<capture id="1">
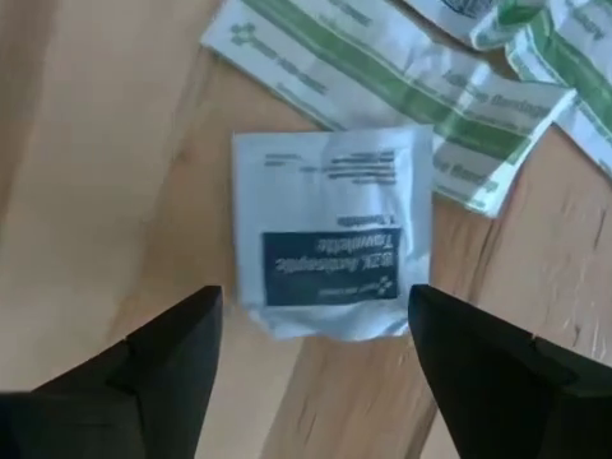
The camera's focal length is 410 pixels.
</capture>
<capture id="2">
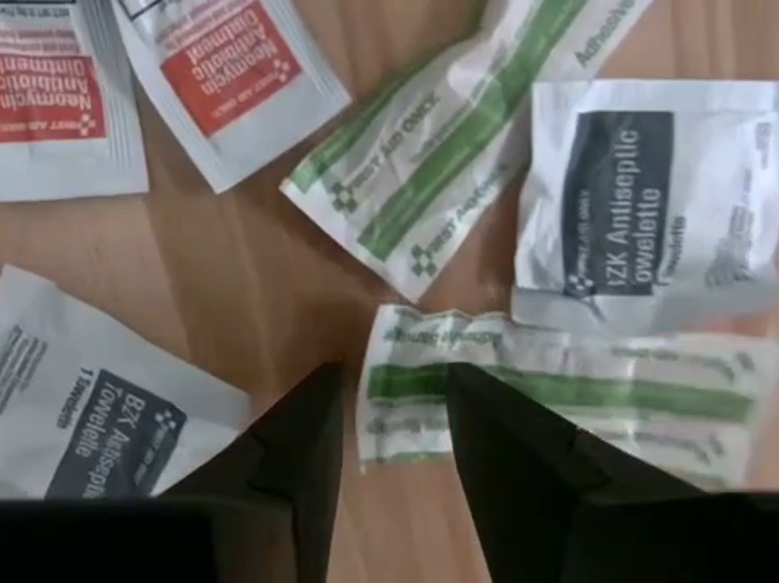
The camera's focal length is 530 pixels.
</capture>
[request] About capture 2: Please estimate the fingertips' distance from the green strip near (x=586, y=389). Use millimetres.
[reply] ~41 millimetres
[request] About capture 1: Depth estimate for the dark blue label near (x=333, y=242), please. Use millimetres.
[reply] ~107 millimetres
